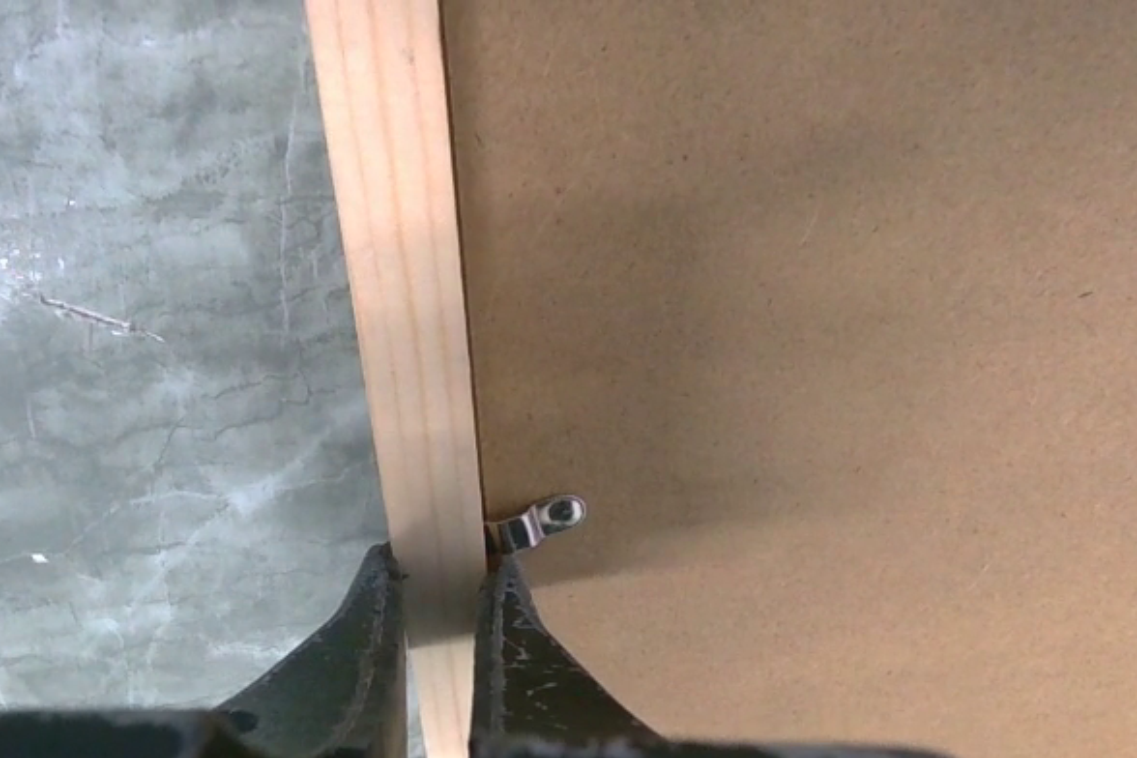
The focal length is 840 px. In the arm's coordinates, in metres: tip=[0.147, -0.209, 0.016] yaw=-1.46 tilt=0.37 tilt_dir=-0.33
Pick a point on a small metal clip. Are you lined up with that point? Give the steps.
Small metal clip: pixel (553, 513)
Spot straight below the gripper: (454, 544)
Offset right in the picture ≈ 0.017 m
Offset up in the picture ≈ 0.008 m
Picture right, in the arm's axes = (cos(yaw), sin(yaw)) = (cos(-1.46), sin(-1.46)) = (0.111, -0.994)
Picture up, in the arm's axes = (-sin(yaw), cos(yaw)) = (0.994, 0.111)
Move = offset right × picture right + offset up × picture up = 0.017 × (0.111, -0.994) + 0.008 × (0.994, 0.111) = (0.010, -0.016) m
Target = tip + move = (0.147, -0.209) + (0.010, -0.016) = (0.157, -0.225) m
Length of the move = √(0.010² + (-0.016)²) = 0.019 m
Lined up (within 0.02 m)? 0.019 < 0.02, so yes
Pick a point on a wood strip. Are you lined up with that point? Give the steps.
Wood strip: pixel (378, 49)
Spot straight below the gripper: (454, 544)
Offset right in the picture ≈ -0.010 m
Offset up in the picture ≈ 0.085 m
Picture right, in the arm's axes = (cos(yaw), sin(yaw)) = (cos(-1.46), sin(-1.46)) = (0.111, -0.994)
Picture up, in the arm's axes = (-sin(yaw), cos(yaw)) = (0.994, 0.111)
Move = offset right × picture right + offset up × picture up = -0.010 × (0.111, -0.994) + 0.085 × (0.994, 0.111) = (0.083, 0.019) m
Target = tip + move = (0.147, -0.209) + (0.083, 0.019) = (0.230, -0.190) m
Length of the move = √(0.083² + 0.019²) = 0.085 m
Lined up (within 0.02 m)? 0.085 ≥ 0.02, so no
